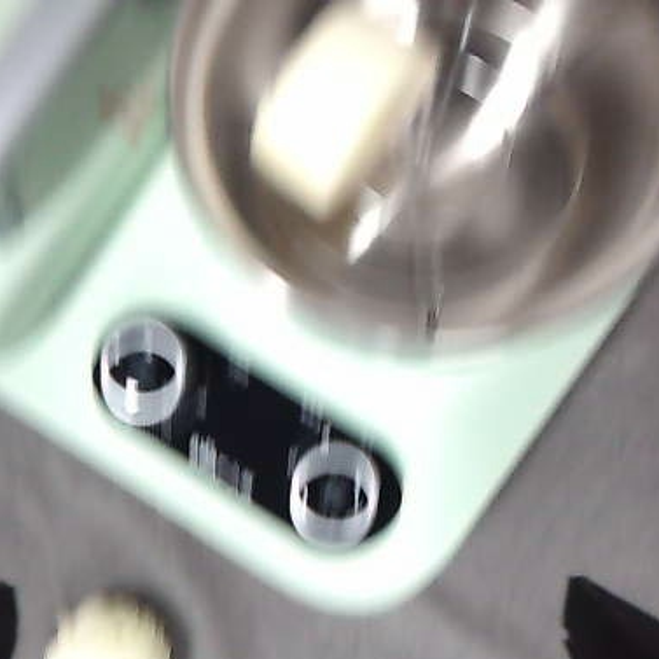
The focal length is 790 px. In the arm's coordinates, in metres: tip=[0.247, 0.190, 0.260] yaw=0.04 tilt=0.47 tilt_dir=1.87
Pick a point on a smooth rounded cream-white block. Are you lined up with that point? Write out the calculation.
Smooth rounded cream-white block: at (348, 88)
Where the gripper would land: (346, 533)
Gap right in the image ≈ 0.003 m
Gap up in the image ≈ 0.136 m
Image right, in the arm's axes = (cos(yaw), sin(yaw)) = (cos(0.04), sin(0.04)) = (0.999, 0.040)
Image up, in the arm's axes = (-sin(yaw), cos(yaw)) = (-0.040, 0.999)
Move = gap right × image right + gap up × image up = 0.003 × (0.999, 0.040) + 0.136 × (-0.040, 0.999) = (-0.002, 0.136) m
New position = tip + move = (0.247, 0.190) + (-0.002, 0.136) = (0.245, 0.326) m
Length of the move = √((-0.002)² + 0.136²) = 0.136 m
Lined up (within 0.02 m)? 0.136 ≥ 0.02, so no
